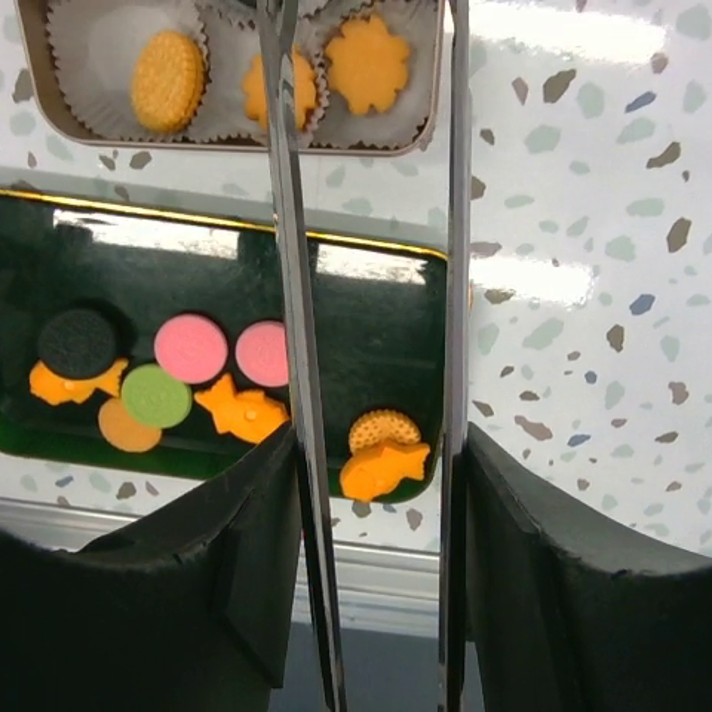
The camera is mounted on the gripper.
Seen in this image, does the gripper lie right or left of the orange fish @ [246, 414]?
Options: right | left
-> right
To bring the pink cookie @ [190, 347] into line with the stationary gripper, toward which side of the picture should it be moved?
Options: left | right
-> right
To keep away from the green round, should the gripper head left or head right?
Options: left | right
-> right
